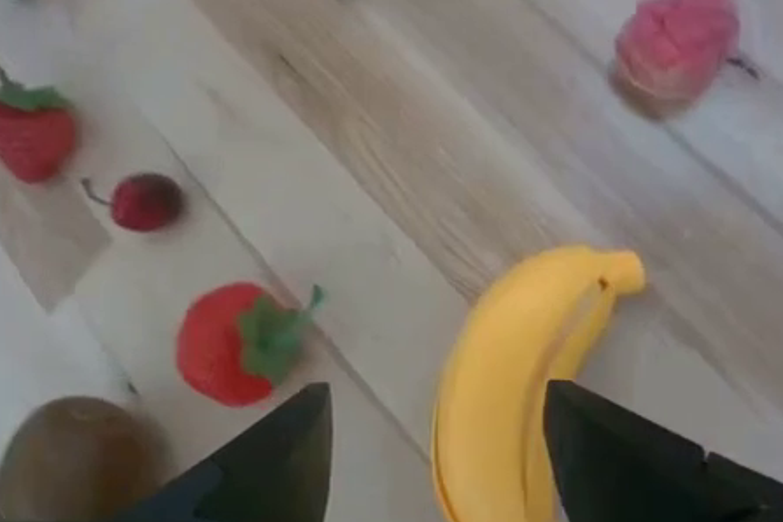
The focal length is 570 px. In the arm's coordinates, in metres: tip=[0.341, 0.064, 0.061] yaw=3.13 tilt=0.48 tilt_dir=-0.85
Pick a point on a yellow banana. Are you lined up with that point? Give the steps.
Yellow banana: pixel (536, 319)
Where the gripper would land: (479, 376)
Gap right in the image: about 0.015 m
Gap up in the image: about 0.015 m
Image right, in the arm's axes = (cos(yaw), sin(yaw)) = (cos(3.13), sin(3.13)) = (-1.000, 0.012)
Image up, in the arm's axes = (-sin(yaw), cos(yaw)) = (-0.012, -1.000)
Move = gap right * image right + gap up * image up = 0.015 * (-1.000, 0.012) + 0.015 * (-0.012, -1.000) = (-0.015, -0.015) m
Goal = tip + move = (0.341, 0.064) + (-0.015, -0.015) = (0.326, 0.049) m
Distance to move = sqrt((-0.015)^2 + (-0.015)^2) = 0.021 m
Lined up (within 0.02 m)? 0.021 >= 0.02, so no
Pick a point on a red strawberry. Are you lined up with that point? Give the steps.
Red strawberry: pixel (240, 333)
Where the gripper would land: (479, 376)
Gap right in the image: about -0.071 m
Gap up in the image: about 0.010 m
Image right, in the arm's axes = (cos(yaw), sin(yaw)) = (cos(3.13), sin(3.13)) = (-1.000, 0.012)
Image up, in the arm's axes = (-sin(yaw), cos(yaw)) = (-0.012, -1.000)
Move = gap right * image right + gap up * image up = -0.071 * (-1.000, 0.012) + 0.010 * (-0.012, -1.000) = (0.071, -0.011) m
Goal = tip + move = (0.341, 0.064) + (0.071, -0.011) = (0.412, 0.053) m
Distance to move = sqrt(0.071^2 + (-0.011)^2) = 0.072 m
Lined up (within 0.02 m)? 0.072 >= 0.02, so no
